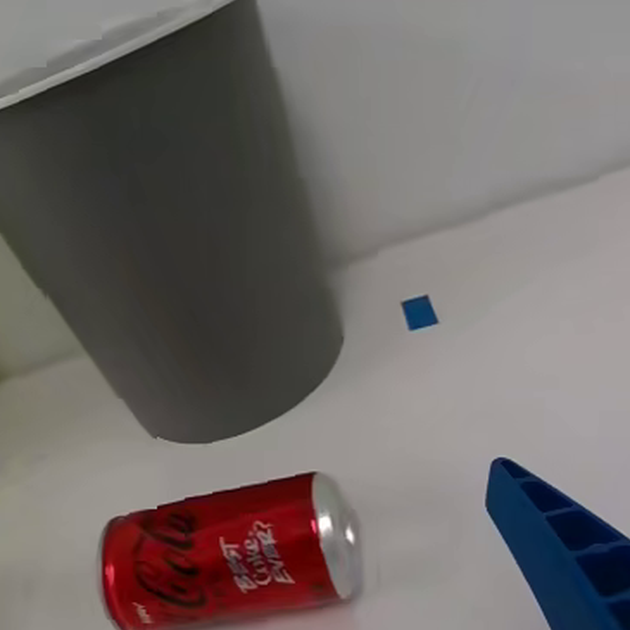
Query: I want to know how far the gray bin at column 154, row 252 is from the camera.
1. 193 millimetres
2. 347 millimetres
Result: 2. 347 millimetres
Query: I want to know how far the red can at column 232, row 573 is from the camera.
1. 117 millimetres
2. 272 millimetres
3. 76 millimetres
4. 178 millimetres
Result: 2. 272 millimetres
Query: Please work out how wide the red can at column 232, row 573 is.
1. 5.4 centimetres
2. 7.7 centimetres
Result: 1. 5.4 centimetres
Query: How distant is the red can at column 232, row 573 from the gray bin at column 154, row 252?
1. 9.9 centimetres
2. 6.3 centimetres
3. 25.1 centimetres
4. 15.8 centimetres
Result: 4. 15.8 centimetres
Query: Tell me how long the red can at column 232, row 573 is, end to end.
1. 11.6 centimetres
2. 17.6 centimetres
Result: 1. 11.6 centimetres
